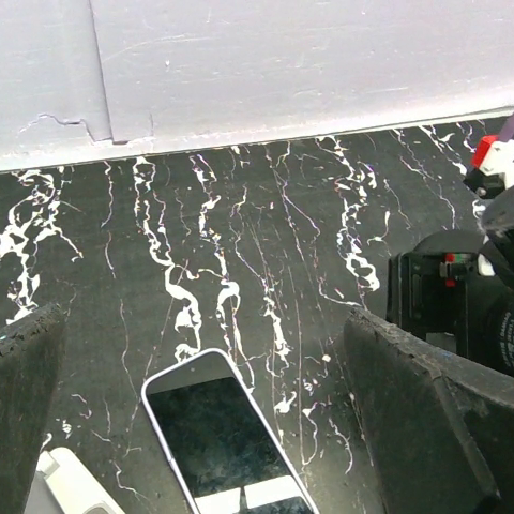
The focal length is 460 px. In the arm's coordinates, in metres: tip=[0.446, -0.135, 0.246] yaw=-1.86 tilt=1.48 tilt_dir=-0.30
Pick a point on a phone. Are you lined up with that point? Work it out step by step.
Phone: pixel (230, 465)
Spot straight below the gripper: (194, 459)
Error right in the image: about 0.026 m
Error up in the image: about -0.004 m
Image right, in the arm's axes = (cos(yaw), sin(yaw)) = (cos(-1.86), sin(-1.86)) = (-0.285, -0.958)
Image up, in the arm's axes = (-sin(yaw), cos(yaw)) = (0.958, -0.285)
Move = error right * image right + error up * image up = 0.026 * (-0.285, -0.958) + (-0.004) * (0.958, -0.285) = (-0.011, -0.024) m
New position = tip + move = (0.446, -0.135) + (-0.011, -0.024) = (0.435, -0.159) m
Length of the move = sqrt((-0.011)^2 + (-0.024)^2) = 0.026 m
Lined up (within 0.02 m)? 0.026 >= 0.02, so no
